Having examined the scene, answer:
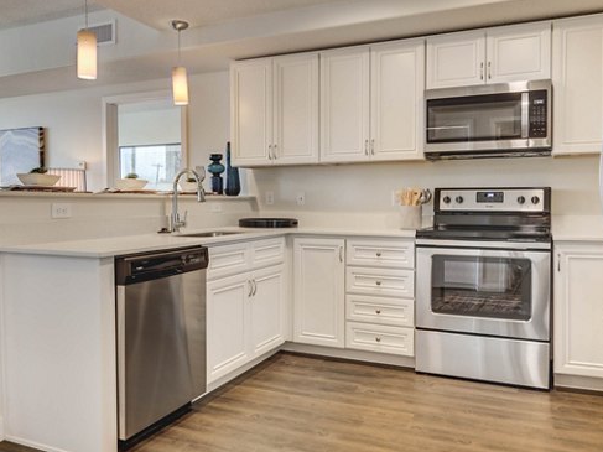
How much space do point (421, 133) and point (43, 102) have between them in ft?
13.8

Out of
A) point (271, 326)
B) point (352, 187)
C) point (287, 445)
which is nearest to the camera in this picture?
point (287, 445)

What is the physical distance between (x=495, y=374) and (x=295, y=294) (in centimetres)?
141

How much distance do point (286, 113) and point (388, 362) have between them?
1.95 m

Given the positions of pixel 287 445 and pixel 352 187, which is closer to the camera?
pixel 287 445

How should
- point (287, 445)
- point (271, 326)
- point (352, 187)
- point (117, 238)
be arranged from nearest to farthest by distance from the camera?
point (287, 445) < point (117, 238) < point (271, 326) < point (352, 187)

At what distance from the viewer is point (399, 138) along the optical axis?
3487 millimetres

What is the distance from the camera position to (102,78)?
4.66 metres

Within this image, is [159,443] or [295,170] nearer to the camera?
[159,443]

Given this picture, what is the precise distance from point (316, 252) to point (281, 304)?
1.43ft

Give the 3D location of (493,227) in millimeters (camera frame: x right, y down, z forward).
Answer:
(1279, 8, 3355)

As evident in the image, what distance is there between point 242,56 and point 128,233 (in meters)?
1.71

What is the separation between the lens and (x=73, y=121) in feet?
17.5

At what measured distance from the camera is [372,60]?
3.54 m

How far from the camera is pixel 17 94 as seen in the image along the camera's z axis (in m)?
5.49

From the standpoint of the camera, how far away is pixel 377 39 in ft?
11.5

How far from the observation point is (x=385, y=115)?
3.52 m

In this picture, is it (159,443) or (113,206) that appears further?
(113,206)

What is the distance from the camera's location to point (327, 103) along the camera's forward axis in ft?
12.1

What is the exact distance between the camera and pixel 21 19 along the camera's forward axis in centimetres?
414

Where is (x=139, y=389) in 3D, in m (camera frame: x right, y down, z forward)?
(-0.72, 0.73, 2.26)

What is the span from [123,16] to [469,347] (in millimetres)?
3457

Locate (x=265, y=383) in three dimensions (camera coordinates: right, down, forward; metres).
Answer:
(-0.22, 0.96, 3.09)
